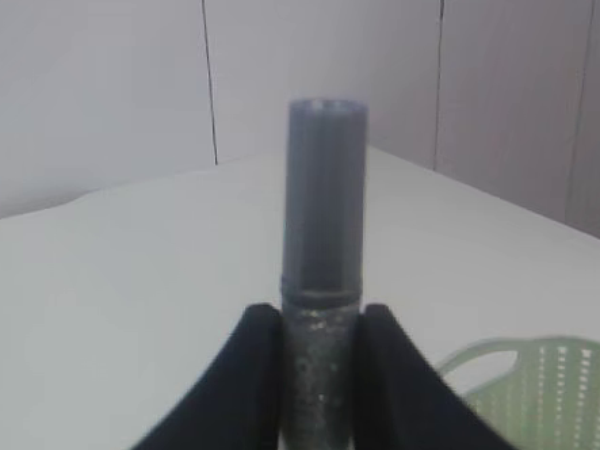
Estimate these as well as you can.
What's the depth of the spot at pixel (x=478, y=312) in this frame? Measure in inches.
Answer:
22.6 in.
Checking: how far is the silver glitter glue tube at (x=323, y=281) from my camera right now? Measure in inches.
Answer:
4.2 in.
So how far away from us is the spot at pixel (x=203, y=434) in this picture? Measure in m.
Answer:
0.080 m.
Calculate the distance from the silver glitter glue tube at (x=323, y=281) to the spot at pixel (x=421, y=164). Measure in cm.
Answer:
99.7 cm.
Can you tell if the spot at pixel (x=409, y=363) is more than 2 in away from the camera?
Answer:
Yep.
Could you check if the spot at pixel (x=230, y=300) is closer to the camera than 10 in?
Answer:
Nope.
